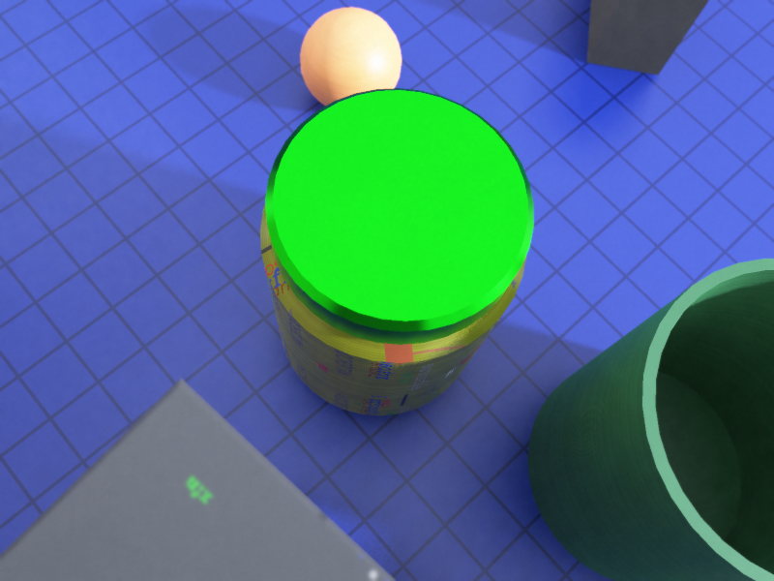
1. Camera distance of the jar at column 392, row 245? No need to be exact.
173 millimeters.
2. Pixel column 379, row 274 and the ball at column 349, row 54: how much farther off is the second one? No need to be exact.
97 millimeters.
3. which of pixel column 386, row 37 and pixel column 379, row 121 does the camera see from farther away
Pixel column 386, row 37.
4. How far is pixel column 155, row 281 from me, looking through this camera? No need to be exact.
271 millimeters.
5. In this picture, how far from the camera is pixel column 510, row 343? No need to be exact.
273 millimeters.
